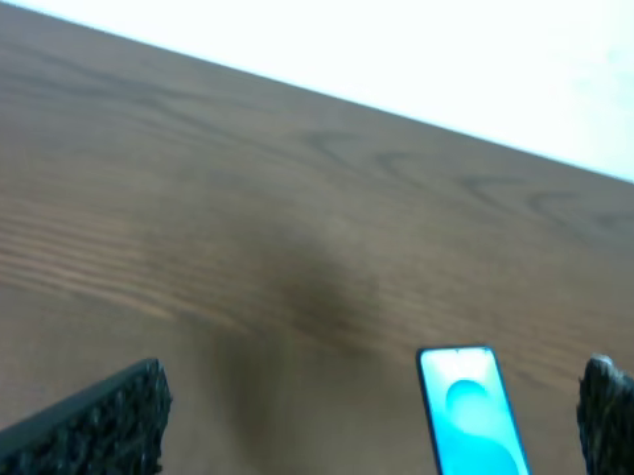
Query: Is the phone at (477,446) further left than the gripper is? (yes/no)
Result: No.
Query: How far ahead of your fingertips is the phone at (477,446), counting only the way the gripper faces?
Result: 15.7 centimetres.
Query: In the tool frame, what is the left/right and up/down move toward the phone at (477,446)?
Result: Right: 7.4 centimetres, down: 22.1 centimetres.
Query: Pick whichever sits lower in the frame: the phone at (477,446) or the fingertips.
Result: The phone at (477,446).
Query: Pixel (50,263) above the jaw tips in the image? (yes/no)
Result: Yes.
